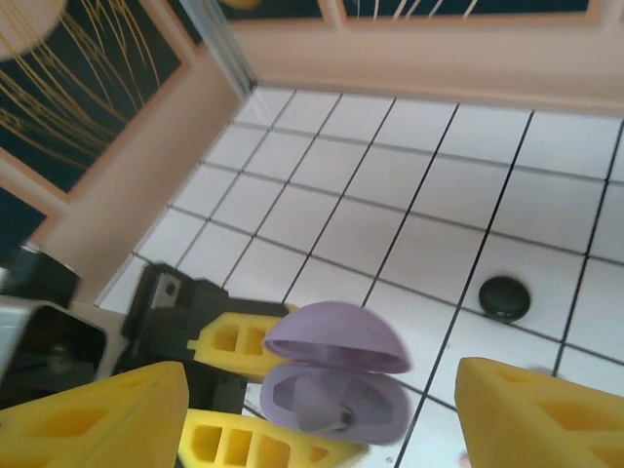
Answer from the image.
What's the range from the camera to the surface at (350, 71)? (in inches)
26.2

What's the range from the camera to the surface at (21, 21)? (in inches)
19.7

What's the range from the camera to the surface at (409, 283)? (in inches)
17.8

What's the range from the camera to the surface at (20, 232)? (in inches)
22.0

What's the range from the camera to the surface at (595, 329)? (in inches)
14.3

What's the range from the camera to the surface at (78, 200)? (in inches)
24.2

